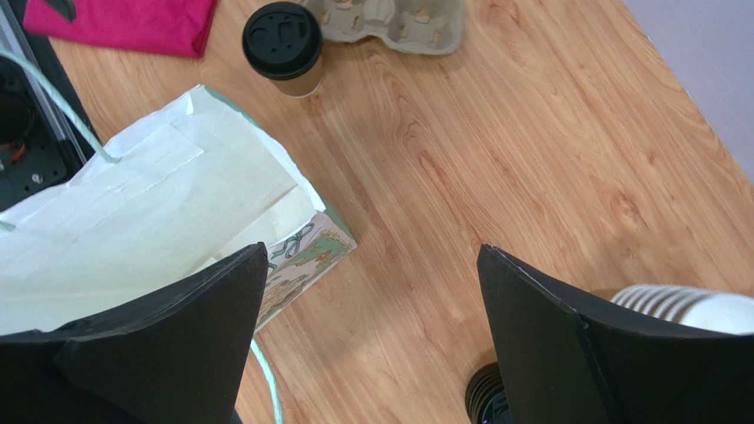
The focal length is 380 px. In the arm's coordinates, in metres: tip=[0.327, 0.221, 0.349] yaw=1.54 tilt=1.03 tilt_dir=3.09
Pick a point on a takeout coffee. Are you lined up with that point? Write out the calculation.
Takeout coffee: pixel (283, 49)
Going straight down, the gripper lands at: (365, 263)
Offset right in the image ≈ -0.087 m
Offset up in the image ≈ 0.224 m
Image right, in the arm's axes = (cos(yaw), sin(yaw)) = (cos(1.54), sin(1.54)) = (0.031, 1.000)
Image up, in the arm's axes = (-sin(yaw), cos(yaw)) = (-1.000, 0.031)
Move = offset right × image right + offset up × image up = -0.087 × (0.031, 1.000) + 0.224 × (-1.000, 0.031) = (-0.227, -0.080) m
New position = tip + move = (0.327, 0.221) + (-0.227, -0.080) = (0.100, 0.141) m
Length of the move = √((-0.227)² + (-0.080)²) = 0.241 m
Lined up (within 0.02 m)? 0.241 ≥ 0.02, so no
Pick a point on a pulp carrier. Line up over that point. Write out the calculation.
Pulp carrier: pixel (390, 18)
Going straight down, the gripper lands at: (365, 263)
Offset right in the image ≈ 0.032 m
Offset up in the image ≈ 0.300 m
Image right, in the arm's axes = (cos(yaw), sin(yaw)) = (cos(1.54), sin(1.54)) = (0.031, 1.000)
Image up, in the arm's axes = (-sin(yaw), cos(yaw)) = (-1.000, 0.031)
Move = offset right × image right + offset up × image up = 0.032 × (0.031, 1.000) + 0.300 × (-1.000, 0.031) = (-0.299, 0.041) m
New position = tip + move = (0.327, 0.221) + (-0.299, 0.041) = (0.028, 0.262) m
Length of the move = √((-0.299)² + 0.041²) = 0.302 m
Lined up to begin with (within 0.02 m)? 0.302 ≥ 0.02, so no
